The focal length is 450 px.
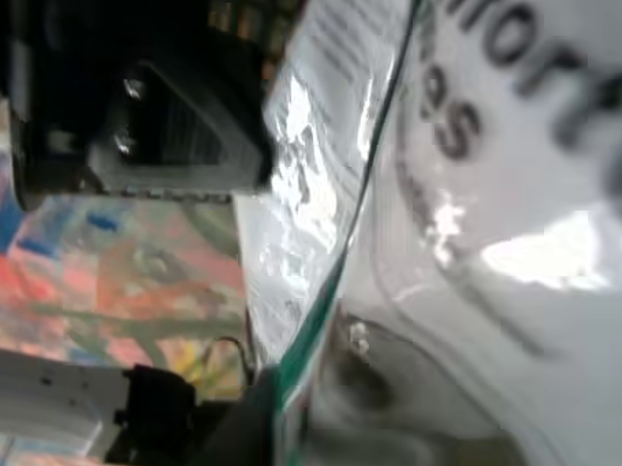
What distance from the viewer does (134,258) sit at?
3.389 feet

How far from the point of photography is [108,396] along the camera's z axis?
39.6cm

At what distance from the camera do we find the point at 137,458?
38.8 centimetres

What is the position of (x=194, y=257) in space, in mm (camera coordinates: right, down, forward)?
(-274, 58, 1058)

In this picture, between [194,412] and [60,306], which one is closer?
[194,412]

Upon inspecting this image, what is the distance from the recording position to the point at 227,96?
5.68 inches

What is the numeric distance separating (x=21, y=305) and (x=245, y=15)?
40.19 inches

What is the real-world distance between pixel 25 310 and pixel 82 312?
0.12 m

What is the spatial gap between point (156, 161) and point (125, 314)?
1084 millimetres

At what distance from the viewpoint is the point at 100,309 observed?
3.627 feet

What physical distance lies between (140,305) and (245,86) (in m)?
1.07

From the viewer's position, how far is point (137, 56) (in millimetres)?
149

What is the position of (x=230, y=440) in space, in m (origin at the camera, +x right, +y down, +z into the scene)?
(-0.011, 0.029, 0.061)

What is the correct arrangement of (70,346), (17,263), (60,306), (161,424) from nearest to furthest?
(161,424)
(17,263)
(60,306)
(70,346)

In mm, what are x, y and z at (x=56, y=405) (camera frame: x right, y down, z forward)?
(-210, 142, 368)

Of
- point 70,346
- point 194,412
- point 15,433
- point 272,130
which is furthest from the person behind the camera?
point 70,346

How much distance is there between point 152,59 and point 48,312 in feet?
3.71

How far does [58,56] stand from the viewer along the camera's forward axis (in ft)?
0.51

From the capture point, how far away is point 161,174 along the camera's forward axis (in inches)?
6.17

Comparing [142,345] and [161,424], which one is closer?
[161,424]

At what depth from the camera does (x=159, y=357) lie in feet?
4.08

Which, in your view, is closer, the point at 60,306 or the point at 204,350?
the point at 60,306
